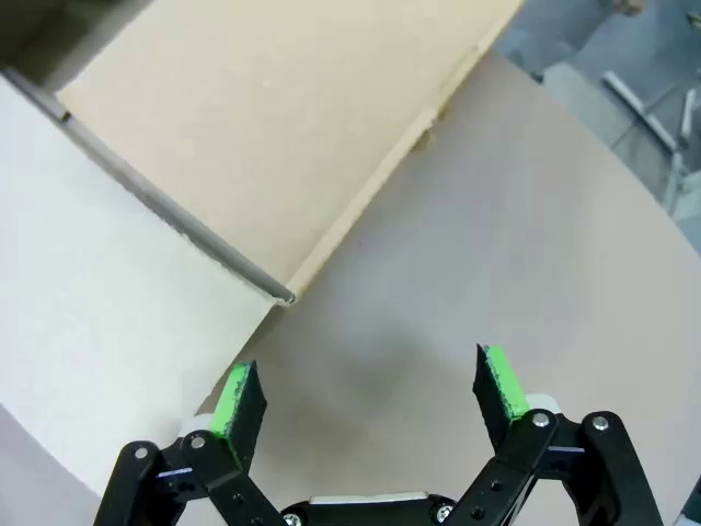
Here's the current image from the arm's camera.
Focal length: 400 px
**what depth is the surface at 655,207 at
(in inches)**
The camera is 11.3 inches from the surface at 655,207.

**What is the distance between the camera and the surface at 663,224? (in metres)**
Estimated at 0.286 metres.

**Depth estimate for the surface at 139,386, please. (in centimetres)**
The camera is 12.9 centimetres from the surface at 139,386.

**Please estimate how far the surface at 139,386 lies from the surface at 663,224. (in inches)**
Roughly 16.1 inches.

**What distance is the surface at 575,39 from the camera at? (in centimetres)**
Its depth is about 130.0 centimetres.

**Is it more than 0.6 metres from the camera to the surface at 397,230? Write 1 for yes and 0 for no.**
0

